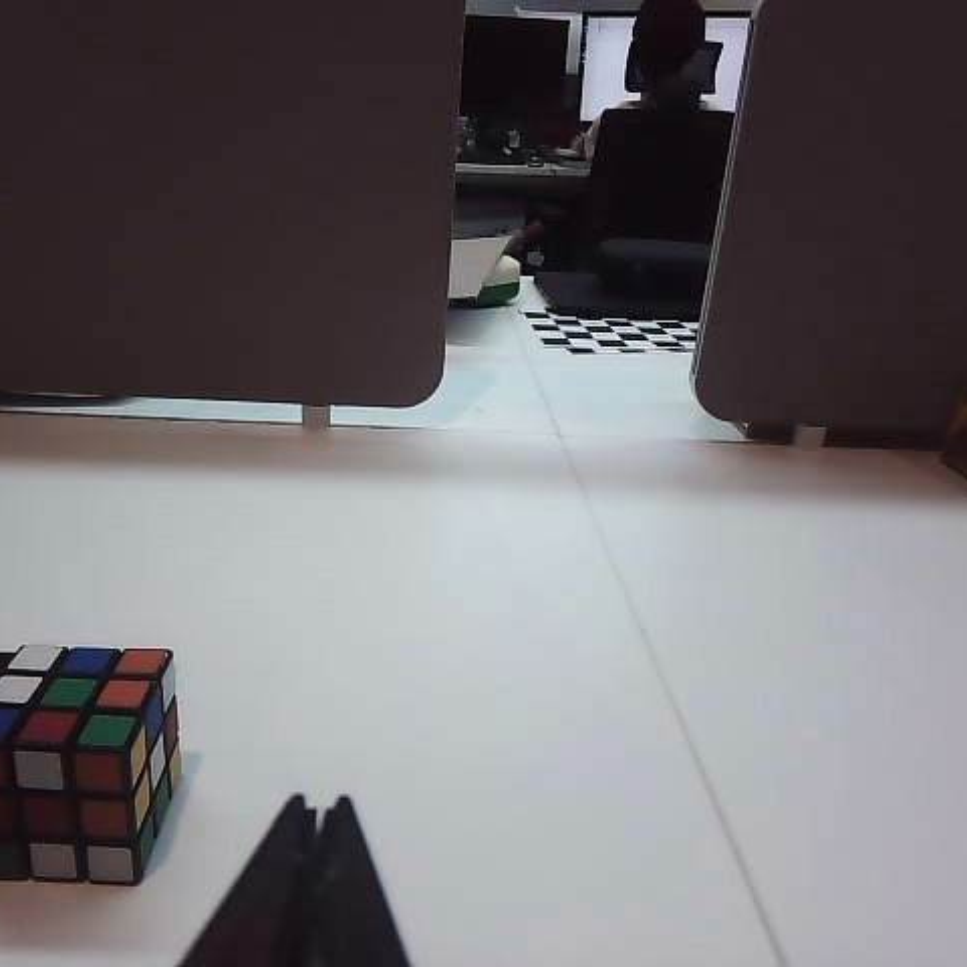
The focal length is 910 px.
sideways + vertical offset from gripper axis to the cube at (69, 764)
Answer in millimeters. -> 103 millimeters left, then 150 millimeters down
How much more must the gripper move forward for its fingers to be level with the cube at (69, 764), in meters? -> approx. 0.140 meters
